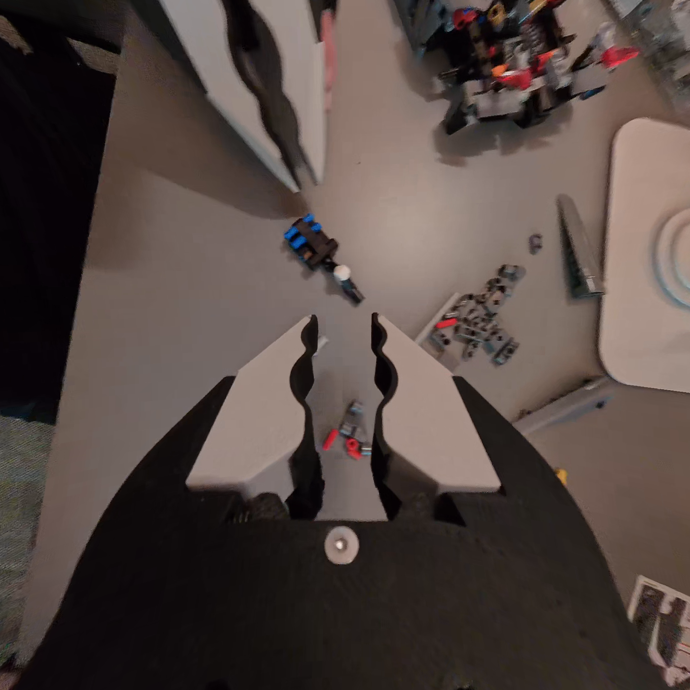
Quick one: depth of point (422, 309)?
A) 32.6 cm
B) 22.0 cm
B)
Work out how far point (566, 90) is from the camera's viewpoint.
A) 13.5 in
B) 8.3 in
B)
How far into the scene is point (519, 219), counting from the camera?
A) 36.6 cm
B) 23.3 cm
B)
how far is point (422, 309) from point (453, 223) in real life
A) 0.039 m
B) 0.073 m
B)
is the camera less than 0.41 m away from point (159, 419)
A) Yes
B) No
A)
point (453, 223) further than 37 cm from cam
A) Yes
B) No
B)
